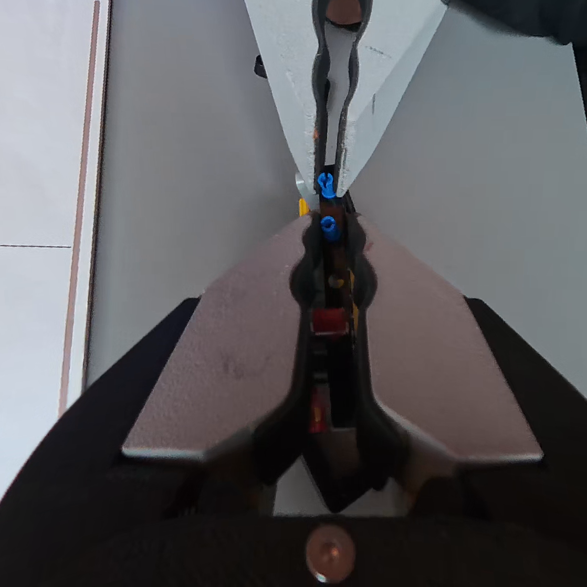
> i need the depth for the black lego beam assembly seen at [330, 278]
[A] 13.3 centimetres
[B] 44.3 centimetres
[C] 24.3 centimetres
A
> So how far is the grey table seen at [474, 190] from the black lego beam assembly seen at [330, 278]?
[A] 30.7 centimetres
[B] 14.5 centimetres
B
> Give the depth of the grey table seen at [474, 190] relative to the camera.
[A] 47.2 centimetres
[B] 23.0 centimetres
B
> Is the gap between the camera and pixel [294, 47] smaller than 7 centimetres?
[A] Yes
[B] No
B
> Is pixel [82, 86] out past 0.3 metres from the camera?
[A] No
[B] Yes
A
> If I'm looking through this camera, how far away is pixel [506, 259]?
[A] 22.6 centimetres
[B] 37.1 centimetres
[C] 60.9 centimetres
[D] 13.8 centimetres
A
